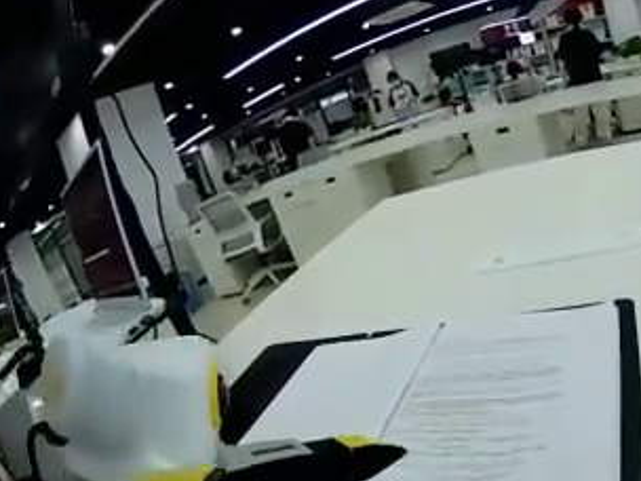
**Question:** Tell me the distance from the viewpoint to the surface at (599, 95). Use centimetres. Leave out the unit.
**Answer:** 204

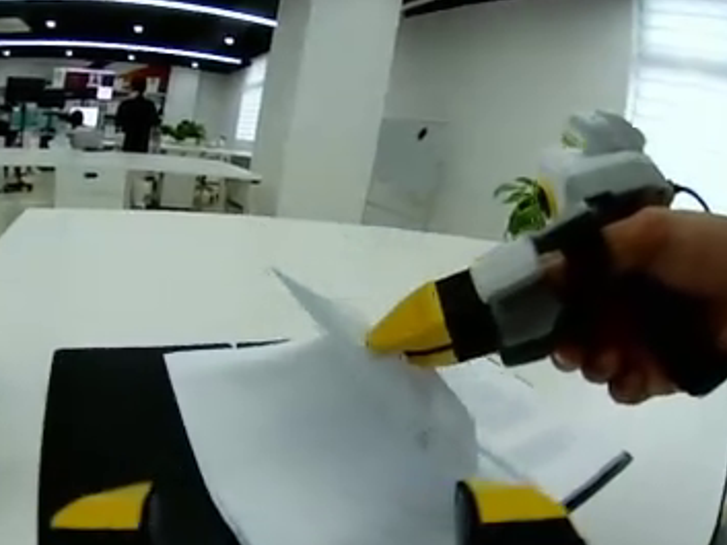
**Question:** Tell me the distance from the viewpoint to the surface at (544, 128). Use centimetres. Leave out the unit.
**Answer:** 276

